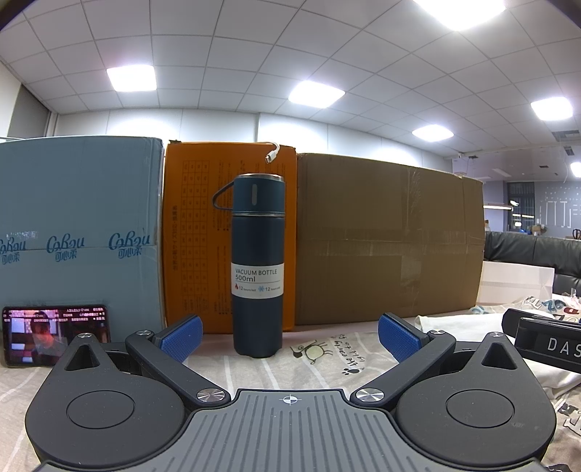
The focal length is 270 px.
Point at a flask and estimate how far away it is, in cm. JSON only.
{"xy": [257, 265], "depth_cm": 31.4}
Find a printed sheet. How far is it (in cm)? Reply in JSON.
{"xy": [326, 366], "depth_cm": 28.5}
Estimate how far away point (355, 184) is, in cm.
42.8
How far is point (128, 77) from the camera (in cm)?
224.3
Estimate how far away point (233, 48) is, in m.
2.095
